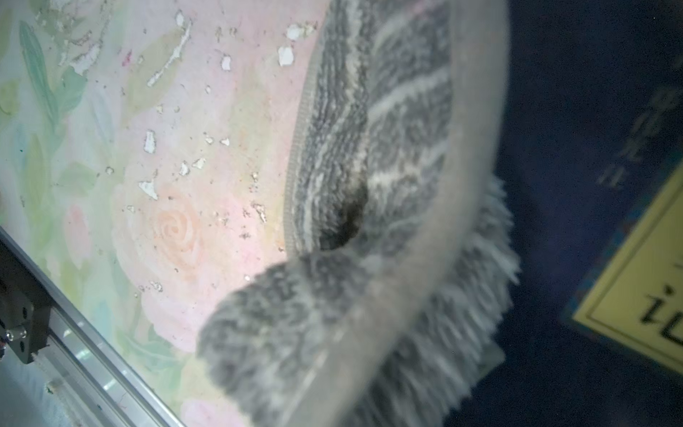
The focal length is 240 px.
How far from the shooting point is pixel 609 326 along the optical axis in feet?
0.220

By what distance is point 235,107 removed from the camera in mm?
105

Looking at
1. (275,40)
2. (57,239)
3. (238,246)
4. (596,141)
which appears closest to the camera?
(596,141)

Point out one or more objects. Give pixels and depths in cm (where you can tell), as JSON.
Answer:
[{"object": "navy cover", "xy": [575, 184], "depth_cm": 6.6}, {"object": "yellow title label", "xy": [639, 303]}, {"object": "cloth", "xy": [388, 221]}]

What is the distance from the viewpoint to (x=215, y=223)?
11.8cm

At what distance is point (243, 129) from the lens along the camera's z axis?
105mm

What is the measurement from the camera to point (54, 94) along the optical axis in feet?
0.476

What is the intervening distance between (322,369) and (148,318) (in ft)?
0.499

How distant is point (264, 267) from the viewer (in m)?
0.111

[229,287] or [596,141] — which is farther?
[229,287]

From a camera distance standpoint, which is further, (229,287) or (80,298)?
(80,298)

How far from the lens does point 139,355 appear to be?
15.5 centimetres

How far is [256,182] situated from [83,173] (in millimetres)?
126

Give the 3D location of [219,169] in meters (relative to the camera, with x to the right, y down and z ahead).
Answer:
(-0.056, -0.019, 0.112)

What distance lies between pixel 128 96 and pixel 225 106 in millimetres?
63

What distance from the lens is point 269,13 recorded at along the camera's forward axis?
0.094 m

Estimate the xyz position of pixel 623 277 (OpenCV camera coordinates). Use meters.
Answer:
(0.075, 0.016, 0.064)

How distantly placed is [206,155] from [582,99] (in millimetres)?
135
